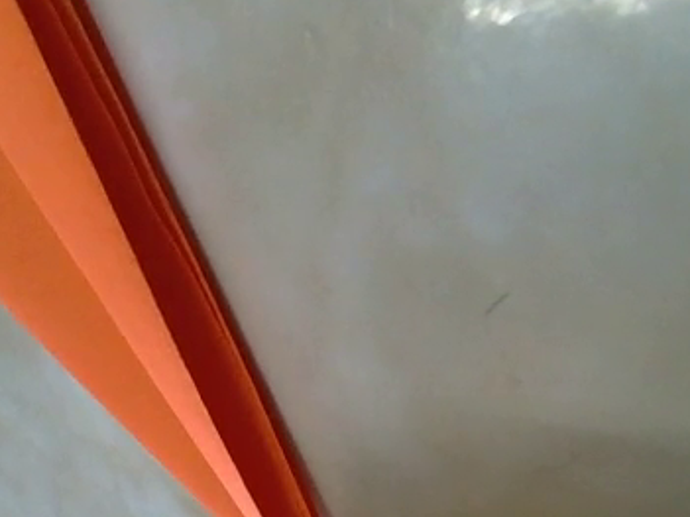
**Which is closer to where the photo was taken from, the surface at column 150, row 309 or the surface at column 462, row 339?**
the surface at column 462, row 339

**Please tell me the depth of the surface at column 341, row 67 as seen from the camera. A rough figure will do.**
about 7 centimeters

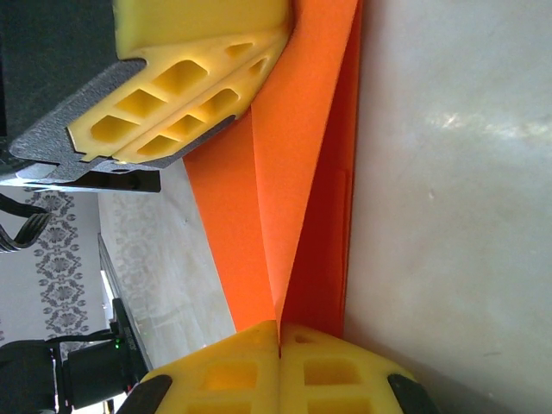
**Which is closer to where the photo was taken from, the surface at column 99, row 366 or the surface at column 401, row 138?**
the surface at column 401, row 138

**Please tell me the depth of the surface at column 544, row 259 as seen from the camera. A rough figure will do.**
about 5 centimeters

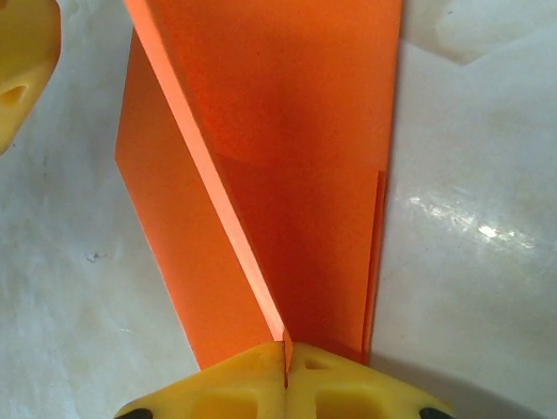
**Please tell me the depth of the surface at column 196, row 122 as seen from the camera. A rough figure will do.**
about 9 centimeters

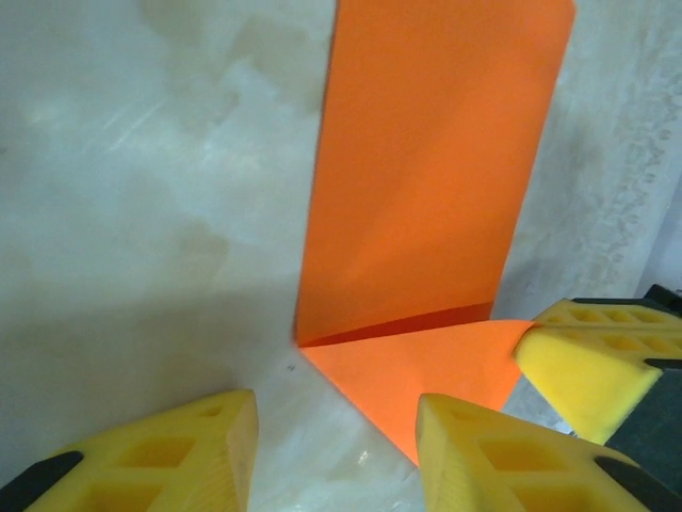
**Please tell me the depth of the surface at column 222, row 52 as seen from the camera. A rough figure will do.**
about 7 centimeters

